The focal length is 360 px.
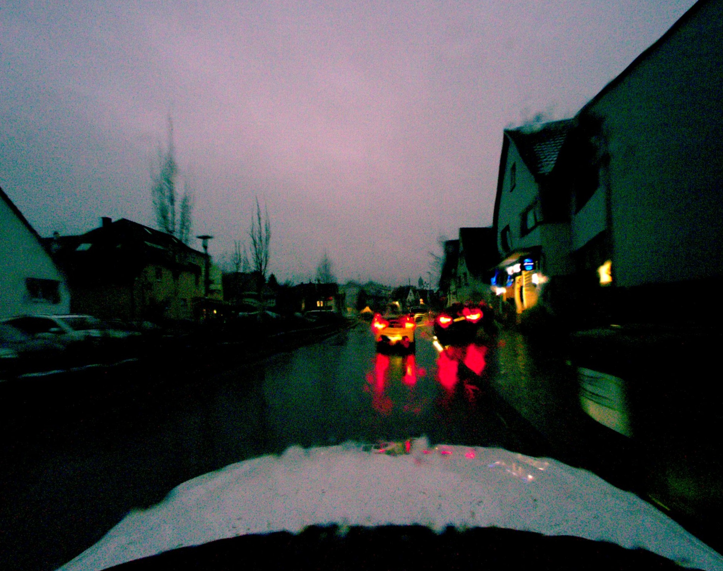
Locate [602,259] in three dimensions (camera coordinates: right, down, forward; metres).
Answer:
(7.39, -0.77, 10.53)

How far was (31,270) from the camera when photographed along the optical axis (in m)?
20.9

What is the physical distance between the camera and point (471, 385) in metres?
6.97

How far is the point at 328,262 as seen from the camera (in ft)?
103

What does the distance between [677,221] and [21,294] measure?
1127 inches

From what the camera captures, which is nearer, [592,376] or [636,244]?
[592,376]

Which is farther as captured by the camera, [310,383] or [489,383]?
[310,383]

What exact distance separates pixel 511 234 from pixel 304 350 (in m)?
12.5

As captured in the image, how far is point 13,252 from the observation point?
20141 mm

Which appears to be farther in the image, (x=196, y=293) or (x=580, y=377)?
(x=196, y=293)

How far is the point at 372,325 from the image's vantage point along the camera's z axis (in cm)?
1482

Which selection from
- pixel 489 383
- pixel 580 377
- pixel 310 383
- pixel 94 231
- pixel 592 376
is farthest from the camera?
pixel 94 231

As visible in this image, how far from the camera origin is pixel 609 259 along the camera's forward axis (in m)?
9.15

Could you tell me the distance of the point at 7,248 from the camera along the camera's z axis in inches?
785

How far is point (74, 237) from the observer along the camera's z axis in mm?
36822

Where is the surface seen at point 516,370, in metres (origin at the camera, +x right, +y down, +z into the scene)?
(3.64, 1.97, 8.02)

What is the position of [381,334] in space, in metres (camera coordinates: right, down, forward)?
(0.88, 2.00, 14.55)

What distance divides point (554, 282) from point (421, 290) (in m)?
63.1

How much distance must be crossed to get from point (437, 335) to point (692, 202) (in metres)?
13.2

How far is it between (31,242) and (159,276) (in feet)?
45.4

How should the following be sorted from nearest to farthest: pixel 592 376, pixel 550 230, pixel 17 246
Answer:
pixel 592 376, pixel 550 230, pixel 17 246

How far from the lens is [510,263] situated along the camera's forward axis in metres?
19.1

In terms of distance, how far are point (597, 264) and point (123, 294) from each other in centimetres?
3387
